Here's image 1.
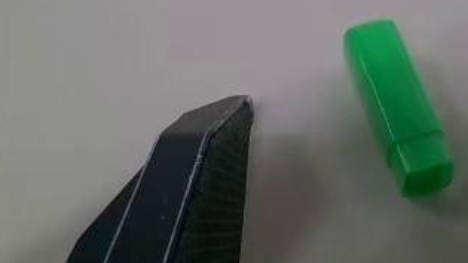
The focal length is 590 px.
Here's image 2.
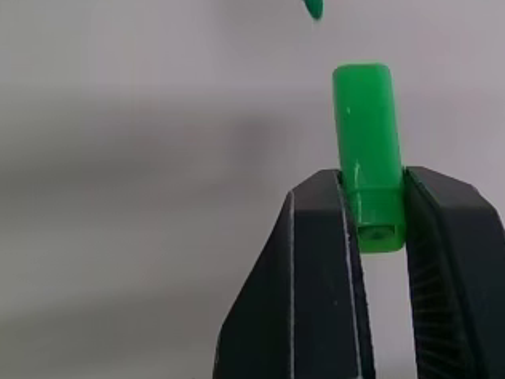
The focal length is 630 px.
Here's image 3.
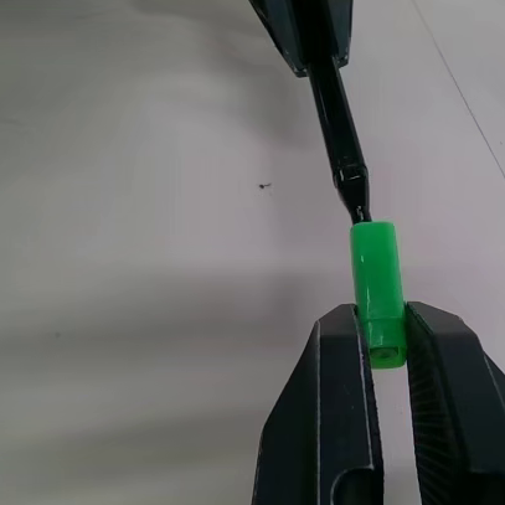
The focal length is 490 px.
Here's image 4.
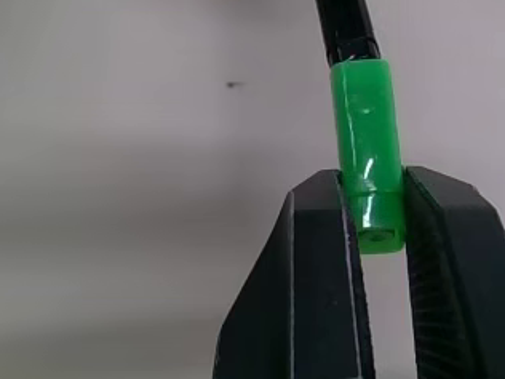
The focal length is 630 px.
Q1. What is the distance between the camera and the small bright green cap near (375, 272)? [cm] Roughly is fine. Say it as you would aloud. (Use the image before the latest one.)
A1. Ten centimetres.

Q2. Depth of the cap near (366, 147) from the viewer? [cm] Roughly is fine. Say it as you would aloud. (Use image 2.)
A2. Ten centimetres.

